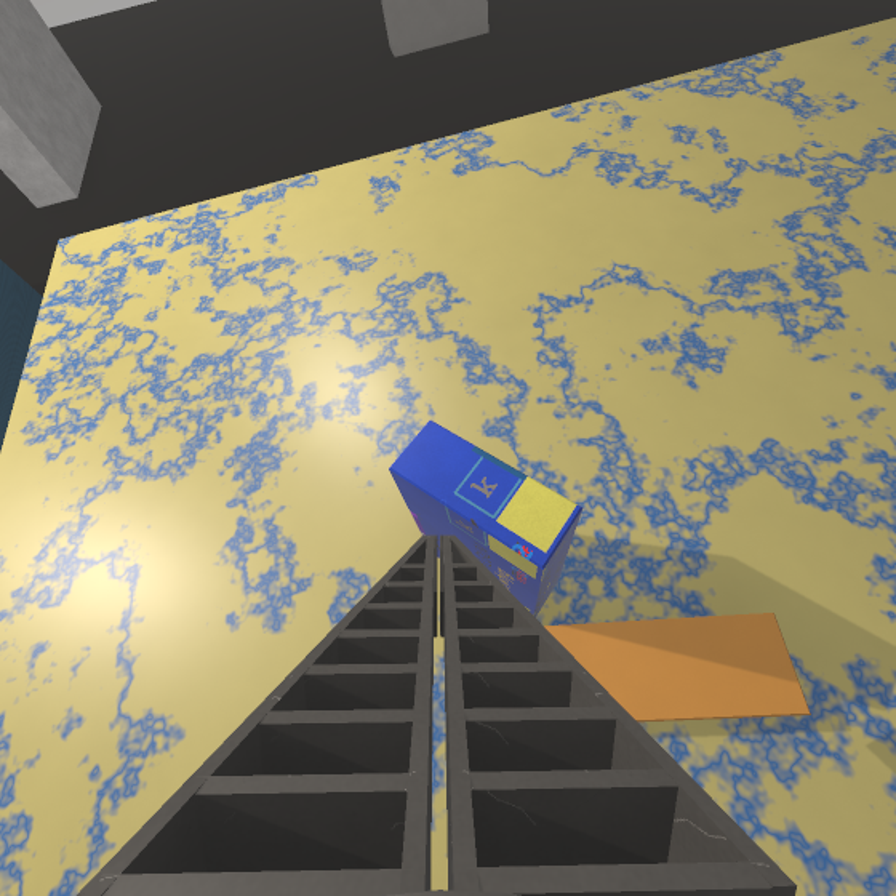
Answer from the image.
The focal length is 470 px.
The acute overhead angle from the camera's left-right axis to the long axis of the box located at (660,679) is 2°.
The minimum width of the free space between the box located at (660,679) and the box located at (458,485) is 5 millimetres.
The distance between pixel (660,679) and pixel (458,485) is 144 millimetres.
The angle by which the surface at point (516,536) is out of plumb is 89°.
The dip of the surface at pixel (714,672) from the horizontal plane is 0°.
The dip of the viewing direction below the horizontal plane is 60°.
